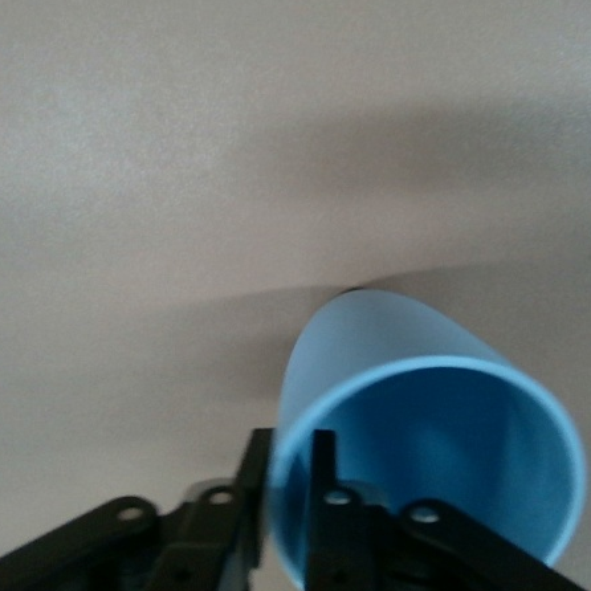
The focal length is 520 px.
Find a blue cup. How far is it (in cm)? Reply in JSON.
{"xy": [433, 416], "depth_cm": 20.5}
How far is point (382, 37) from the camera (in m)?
0.19
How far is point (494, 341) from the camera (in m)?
0.23
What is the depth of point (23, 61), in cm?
19.1
